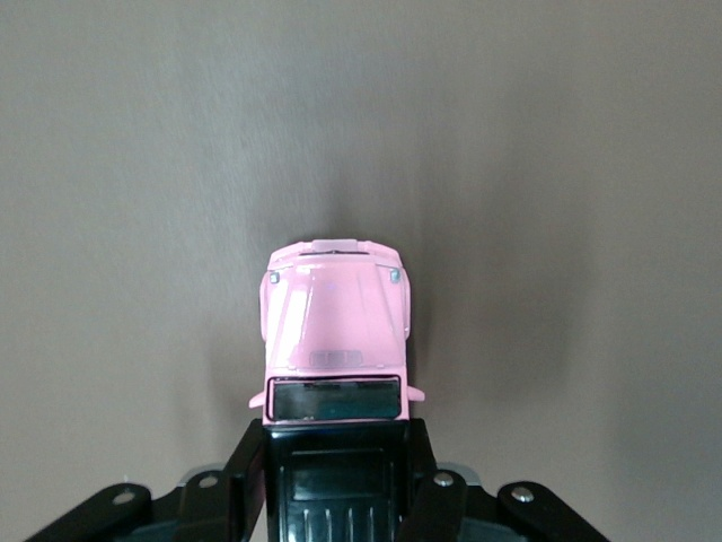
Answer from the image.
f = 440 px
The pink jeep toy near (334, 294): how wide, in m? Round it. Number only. 0.05
